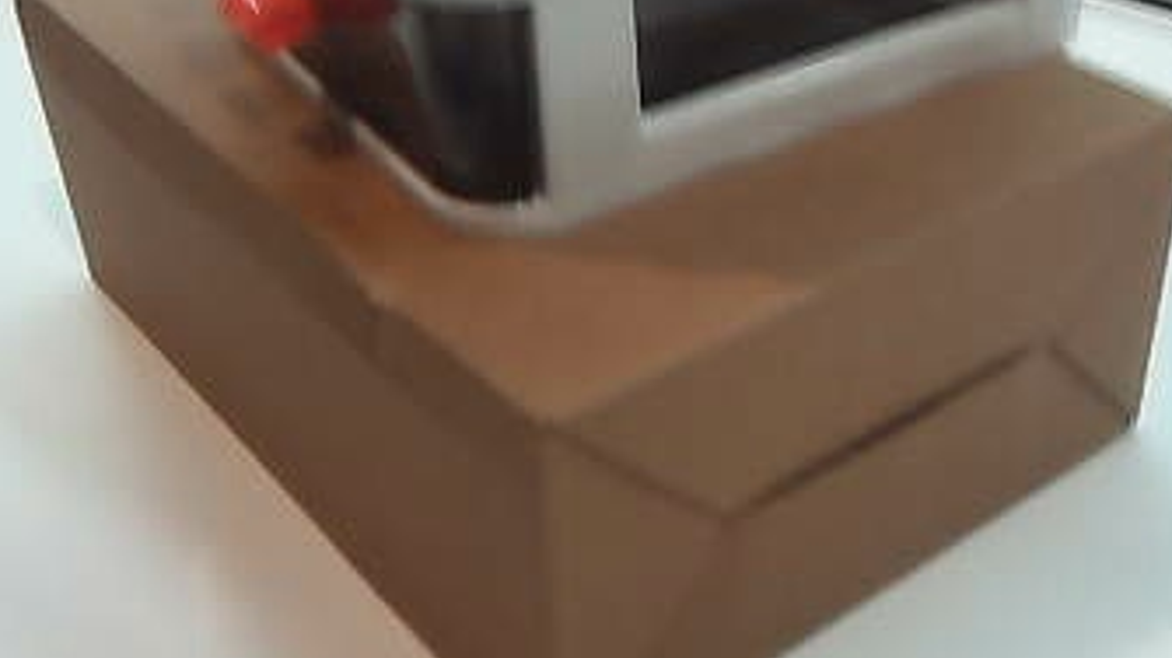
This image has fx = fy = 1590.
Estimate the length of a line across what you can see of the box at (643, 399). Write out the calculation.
True span: about 23.8 cm
Endpoints: (144, 329), (1076, 460)
Span in pixels = sqrt((1076 - 144)^2 + (460 - 329)^2) = 941 px
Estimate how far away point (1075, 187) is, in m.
0.326
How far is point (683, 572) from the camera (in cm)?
29.5
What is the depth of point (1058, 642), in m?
0.332
